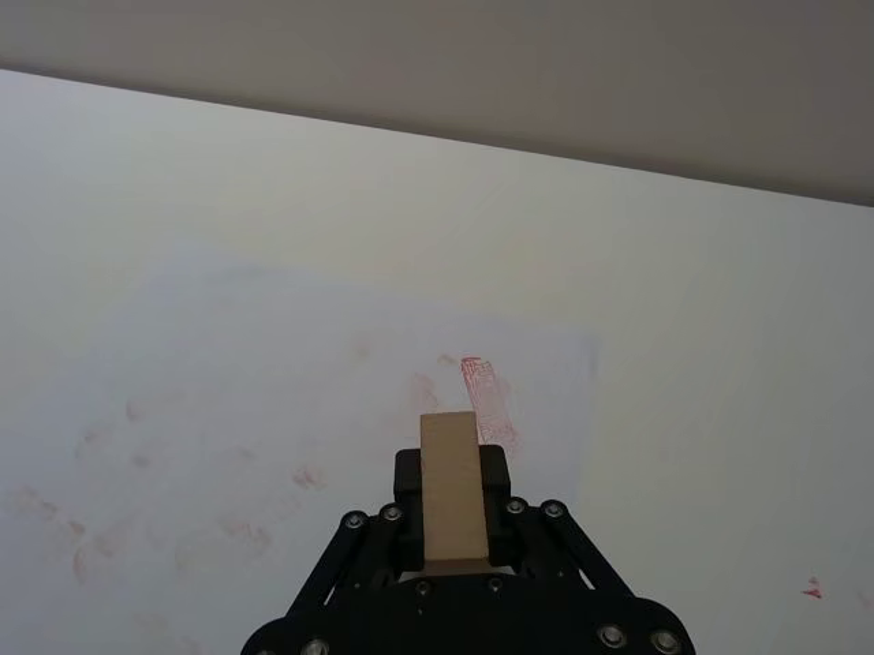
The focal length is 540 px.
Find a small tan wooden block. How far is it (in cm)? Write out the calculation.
Location: (456, 539)
Edge pixels: (422, 494), (480, 491)
Size in pixels = √((480 - 422)² + (494 - 491)²) = 58 px
Real size ≈ 1.7 cm
Depth = focal length × real size / size in pixels = 540 × 1.7 / 58 = 15.8 cm
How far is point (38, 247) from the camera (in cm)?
28.8
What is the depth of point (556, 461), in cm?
20.8
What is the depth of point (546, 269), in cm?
27.5
